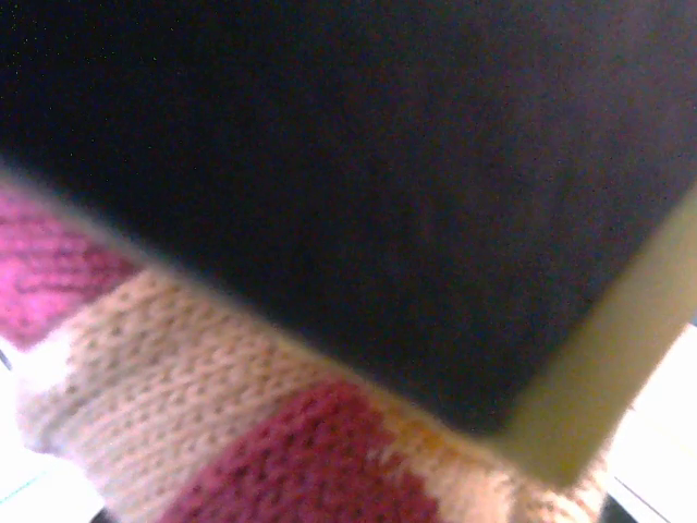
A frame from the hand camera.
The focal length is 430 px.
Along the camera's viewing axis, the spot at (671, 434) is 17.4 inches out.
distance from the spot at (646, 482) to the spot at (625, 453) is roughly 1.0 inches
The camera's distance to the spot at (646, 482) comes out to 15.4 inches.
